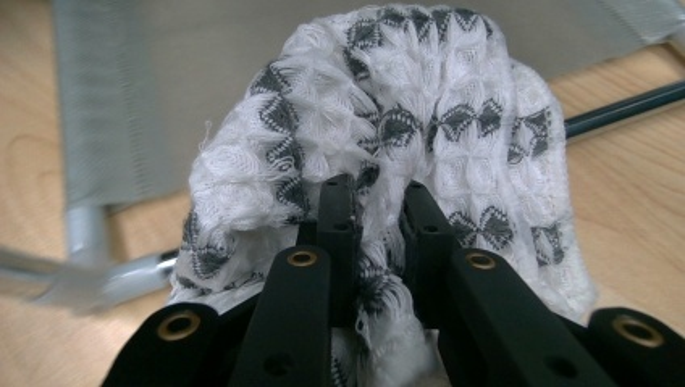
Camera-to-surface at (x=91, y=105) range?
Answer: 5.5 inches
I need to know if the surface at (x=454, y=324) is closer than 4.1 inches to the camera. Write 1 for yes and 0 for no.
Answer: 1
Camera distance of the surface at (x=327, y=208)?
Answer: 3.3 inches
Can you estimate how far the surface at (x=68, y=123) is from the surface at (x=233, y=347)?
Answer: 5.0 inches
